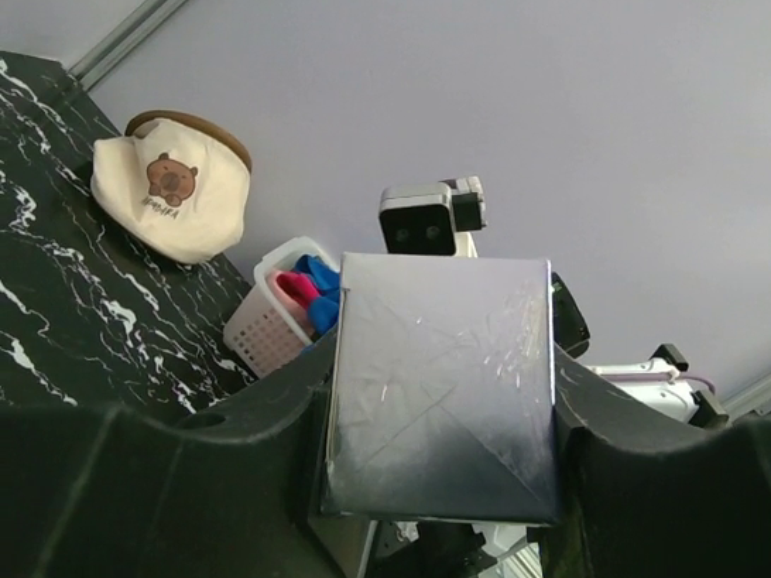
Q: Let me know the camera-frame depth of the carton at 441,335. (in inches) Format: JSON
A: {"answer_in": 4.2}
